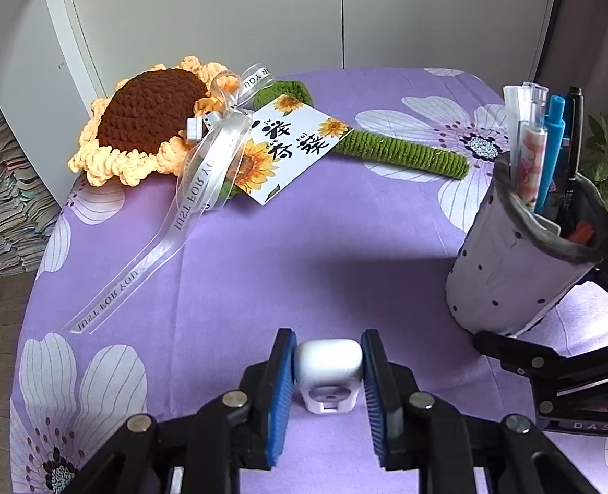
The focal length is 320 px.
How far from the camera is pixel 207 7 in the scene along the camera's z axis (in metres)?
0.466

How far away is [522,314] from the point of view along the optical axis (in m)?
0.140

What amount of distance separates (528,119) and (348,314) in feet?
0.501

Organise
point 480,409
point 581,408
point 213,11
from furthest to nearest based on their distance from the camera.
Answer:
point 213,11
point 480,409
point 581,408

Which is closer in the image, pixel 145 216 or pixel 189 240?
pixel 189 240

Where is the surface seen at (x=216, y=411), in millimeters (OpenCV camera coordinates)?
(-24, 43, 74)

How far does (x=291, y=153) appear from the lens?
0.264 metres

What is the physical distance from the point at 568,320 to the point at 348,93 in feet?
1.162

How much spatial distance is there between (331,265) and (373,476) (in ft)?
0.461

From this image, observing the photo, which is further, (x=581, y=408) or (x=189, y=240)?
(x=189, y=240)

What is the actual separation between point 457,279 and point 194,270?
0.183 m

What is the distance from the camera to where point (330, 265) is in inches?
8.80

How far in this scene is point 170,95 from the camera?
0.283 m

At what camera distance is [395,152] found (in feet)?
0.872

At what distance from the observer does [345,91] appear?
38.2 centimetres

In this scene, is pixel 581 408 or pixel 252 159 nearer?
pixel 581 408

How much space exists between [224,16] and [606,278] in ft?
2.240

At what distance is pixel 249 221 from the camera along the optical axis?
25.6 centimetres

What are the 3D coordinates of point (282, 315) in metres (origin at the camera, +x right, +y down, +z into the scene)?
(-0.014, 0.044, 0.204)

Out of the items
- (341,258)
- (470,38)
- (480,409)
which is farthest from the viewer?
(470,38)

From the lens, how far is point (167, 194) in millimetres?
289

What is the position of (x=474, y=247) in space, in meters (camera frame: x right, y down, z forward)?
(0.090, -0.001, 0.153)

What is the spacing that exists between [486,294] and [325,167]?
0.186 metres
